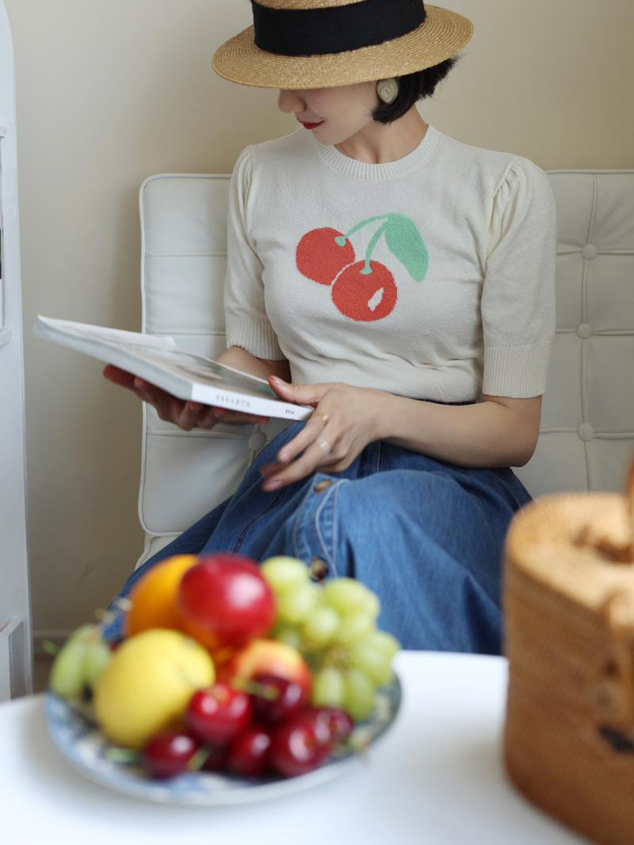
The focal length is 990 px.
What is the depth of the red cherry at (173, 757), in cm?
54.4
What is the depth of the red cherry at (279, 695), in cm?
54.8
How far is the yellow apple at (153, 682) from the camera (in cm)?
56.4
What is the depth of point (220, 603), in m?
0.584
